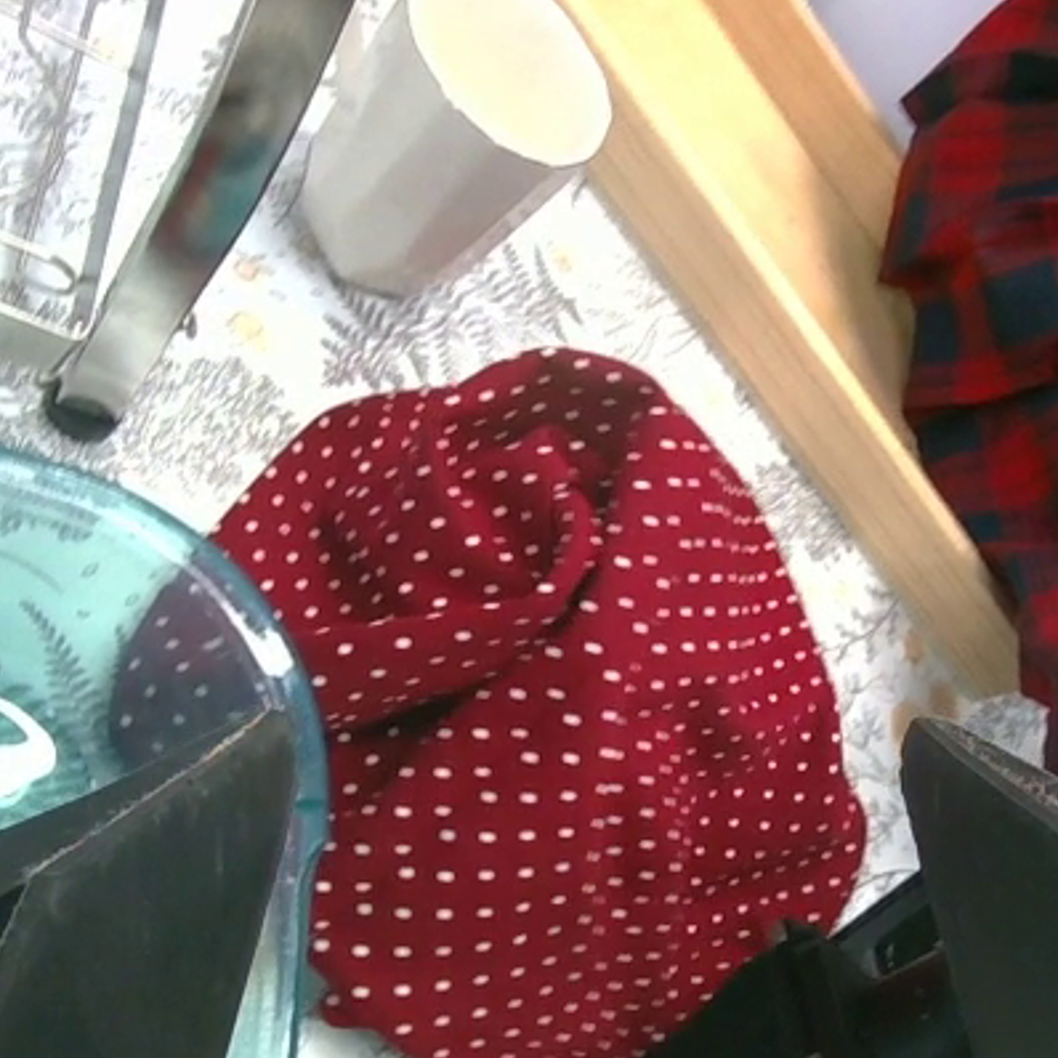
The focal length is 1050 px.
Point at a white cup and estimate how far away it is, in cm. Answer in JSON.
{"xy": [471, 107], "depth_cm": 36.0}
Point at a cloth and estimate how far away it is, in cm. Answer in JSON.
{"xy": [525, 578], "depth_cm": 32.6}
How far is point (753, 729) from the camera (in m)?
0.381
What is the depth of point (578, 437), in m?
0.349
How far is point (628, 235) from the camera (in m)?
0.556
